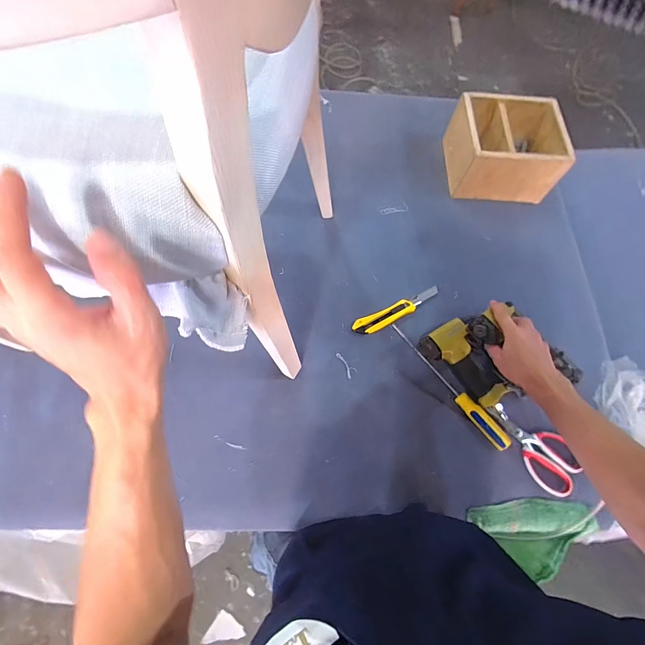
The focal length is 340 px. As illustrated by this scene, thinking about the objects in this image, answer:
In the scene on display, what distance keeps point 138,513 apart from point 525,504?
2.030 feet

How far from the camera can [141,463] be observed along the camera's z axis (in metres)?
0.249

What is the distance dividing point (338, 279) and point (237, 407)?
327 millimetres

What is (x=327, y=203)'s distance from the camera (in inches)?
28.71

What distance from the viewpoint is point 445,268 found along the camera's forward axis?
77.1 cm

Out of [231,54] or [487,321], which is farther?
[487,321]

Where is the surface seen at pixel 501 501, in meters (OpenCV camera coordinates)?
(0.310, 0.310, 0.597)

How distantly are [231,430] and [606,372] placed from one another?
0.741 meters

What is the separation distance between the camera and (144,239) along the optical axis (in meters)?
0.259

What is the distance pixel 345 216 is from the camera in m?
0.790

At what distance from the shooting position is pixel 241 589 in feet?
3.711

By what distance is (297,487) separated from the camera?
59.4cm

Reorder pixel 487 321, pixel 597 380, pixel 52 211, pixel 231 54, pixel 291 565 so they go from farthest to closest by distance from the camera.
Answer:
pixel 597 380, pixel 487 321, pixel 291 565, pixel 52 211, pixel 231 54

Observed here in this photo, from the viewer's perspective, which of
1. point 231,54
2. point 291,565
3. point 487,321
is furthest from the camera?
point 487,321

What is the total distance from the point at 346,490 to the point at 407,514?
12.7 cm

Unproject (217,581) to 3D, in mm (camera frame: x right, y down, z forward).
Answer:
(-344, 849, 1130)

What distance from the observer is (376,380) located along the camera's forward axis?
663 mm

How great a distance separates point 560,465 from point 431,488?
0.236 metres

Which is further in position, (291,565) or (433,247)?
(433,247)

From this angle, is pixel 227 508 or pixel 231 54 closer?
pixel 231 54

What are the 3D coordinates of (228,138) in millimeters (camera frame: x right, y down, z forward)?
(-60, -117, 220)

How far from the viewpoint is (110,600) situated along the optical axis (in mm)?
247

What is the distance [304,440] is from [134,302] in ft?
1.562
